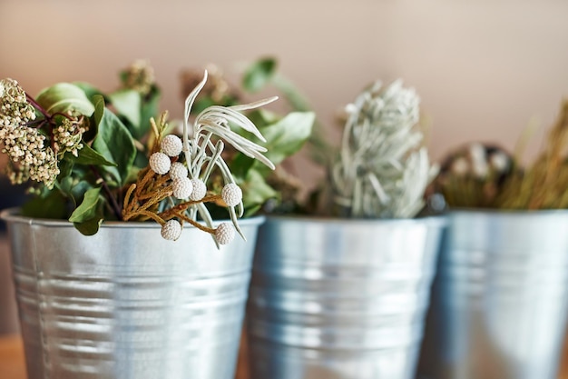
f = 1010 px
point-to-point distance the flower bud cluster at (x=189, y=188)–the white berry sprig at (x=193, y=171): 3.1 cm
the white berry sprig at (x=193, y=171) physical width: 4.7 cm
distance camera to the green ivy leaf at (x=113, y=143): 47.3 cm
